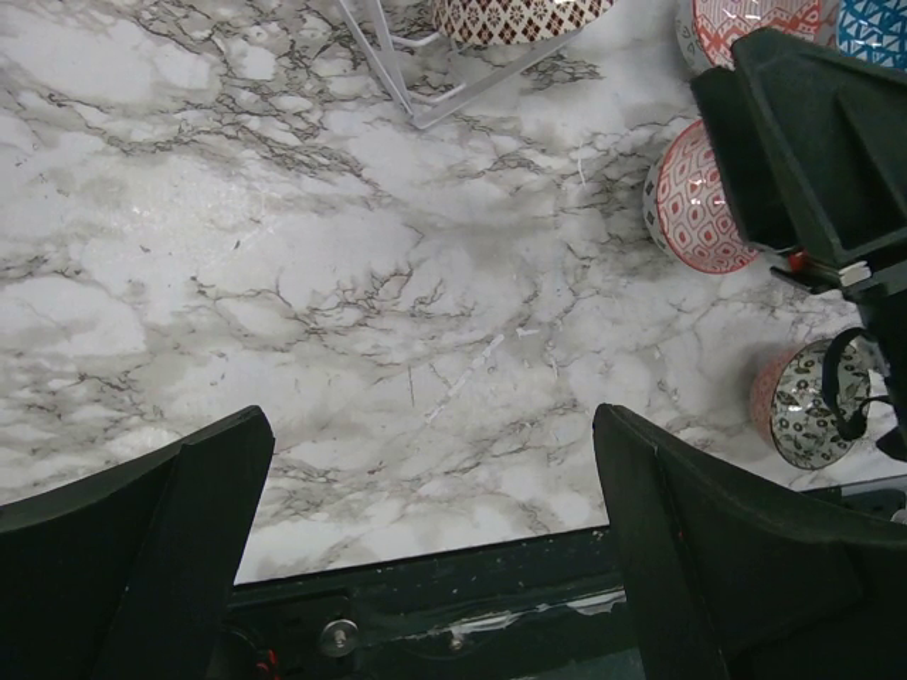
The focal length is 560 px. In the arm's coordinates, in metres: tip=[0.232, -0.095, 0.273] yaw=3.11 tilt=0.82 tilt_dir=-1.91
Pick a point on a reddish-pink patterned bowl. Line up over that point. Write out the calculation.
Reddish-pink patterned bowl: pixel (688, 218)
Where the gripper would land: (330, 336)
Gap right in the image ~ 0.265 m
Gap up in the image ~ 0.087 m
Image right, in the arm's axes = (cos(yaw), sin(yaw)) = (cos(3.11), sin(3.11)) = (-1.000, 0.032)
Image up, in the arm's axes = (-sin(yaw), cos(yaw)) = (-0.032, -1.000)
Move = gap right * image right + gap up * image up = 0.265 * (-1.000, 0.032) + 0.087 * (-0.032, -1.000) = (-0.268, -0.079) m
Target = tip + move = (0.232, -0.095) + (-0.268, -0.079) = (-0.036, -0.174) m
Distance to move = sqrt((-0.268)**2 + (-0.079)**2) = 0.279 m
Lined up before the move (within 0.02 m)? 0.279 >= 0.02, so no
